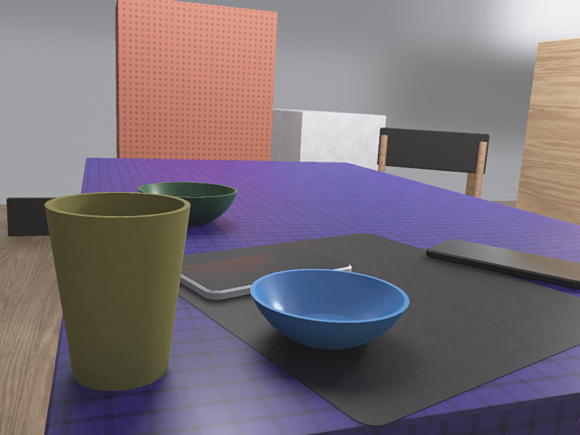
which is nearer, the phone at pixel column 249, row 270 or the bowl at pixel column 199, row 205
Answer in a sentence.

Comparing how far the phone at pixel column 249, row 270 and the bowl at pixel column 199, row 205 are from the camera, the nearer is the phone.

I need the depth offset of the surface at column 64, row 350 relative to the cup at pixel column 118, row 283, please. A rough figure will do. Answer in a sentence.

The distance from the camera to the surface at column 64, row 350 minus the distance to the cup at pixel column 118, row 283 comes out to 61 millimeters.

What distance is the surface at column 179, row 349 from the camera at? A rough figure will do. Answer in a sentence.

The distance from the camera to the surface at column 179, row 349 is 345 millimeters.

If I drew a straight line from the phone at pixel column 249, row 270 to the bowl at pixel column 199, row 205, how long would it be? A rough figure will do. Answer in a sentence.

Taking depth into account, the phone at pixel column 249, row 270 and the bowl at pixel column 199, row 205 are 191 millimeters apart.

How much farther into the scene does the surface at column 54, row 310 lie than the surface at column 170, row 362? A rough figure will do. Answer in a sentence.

The depth gap between the surface at column 170, row 362 and the farther surface at column 54, row 310 is 2053 millimeters.

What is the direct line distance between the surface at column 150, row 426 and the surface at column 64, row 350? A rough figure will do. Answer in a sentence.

The distance from the surface at column 150, row 426 to the surface at column 64, row 350 is 103 millimeters.

